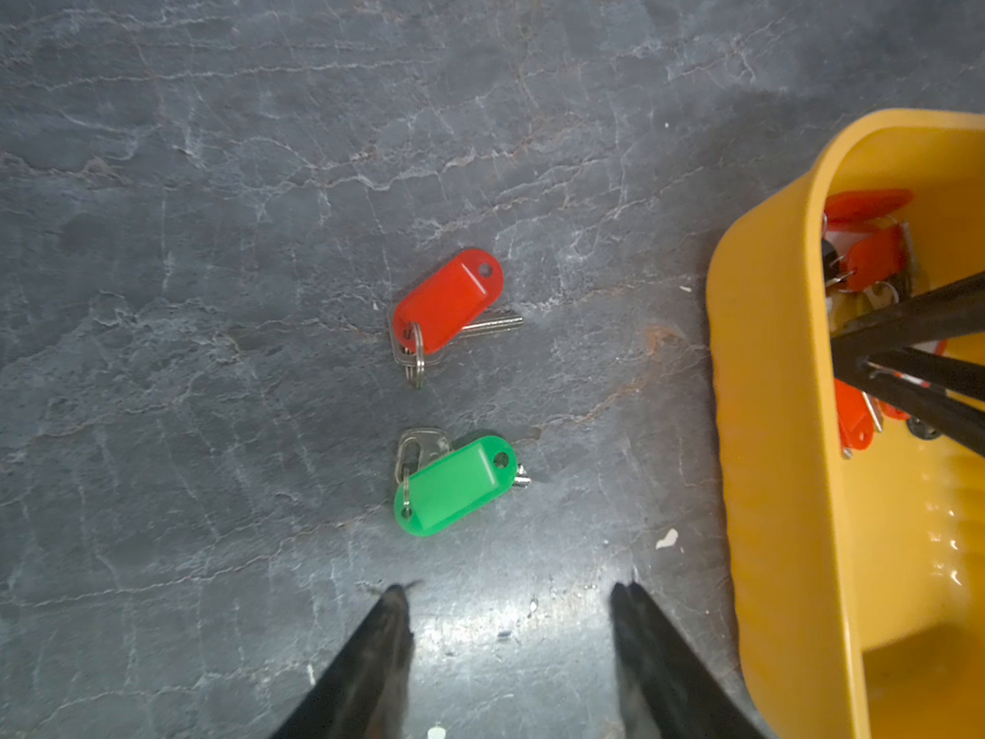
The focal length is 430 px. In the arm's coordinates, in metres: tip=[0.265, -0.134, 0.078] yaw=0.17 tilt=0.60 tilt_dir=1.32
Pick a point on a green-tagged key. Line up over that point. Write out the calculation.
Green-tagged key: at (455, 483)
Spot straight below the gripper: (462, 516)
Offset right in the picture ≈ -0.003 m
Offset up in the picture ≈ 0.012 m
Picture right, in the arm's axes = (cos(yaw), sin(yaw)) = (cos(0.17), sin(0.17)) = (0.986, 0.169)
Picture up, in the arm's axes = (-sin(yaw), cos(yaw)) = (-0.169, 0.986)
Move = offset right · picture right + offset up · picture up = -0.003 · (0.986, 0.169) + 0.012 · (-0.169, 0.986) = (-0.005, 0.011) m
Goal = tip + move = (0.265, -0.134) + (-0.005, 0.011) = (0.260, -0.123) m
Length of the move = √((-0.005)² + 0.011²) = 0.012 m
Lined up already (within 0.02 m)? 0.012 < 0.02, so yes
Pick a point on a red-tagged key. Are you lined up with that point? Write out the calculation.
Red-tagged key: at (450, 300)
Spot straight below the gripper: (462, 516)
Offset right in the picture ≈ -0.005 m
Offset up in the picture ≈ 0.077 m
Picture right, in the arm's axes = (cos(yaw), sin(yaw)) = (cos(0.17), sin(0.17)) = (0.986, 0.169)
Picture up, in the arm's axes = (-sin(yaw), cos(yaw)) = (-0.169, 0.986)
Move = offset right · picture right + offset up · picture up = -0.005 · (0.986, 0.169) + 0.077 · (-0.169, 0.986) = (-0.018, 0.075) m
Goal = tip + move = (0.265, -0.134) + (-0.018, 0.075) = (0.247, -0.059) m
Length of the move = √((-0.018)² + 0.075²) = 0.077 m
Lined up (within 0.02 m)? 0.077 ≥ 0.02, so no
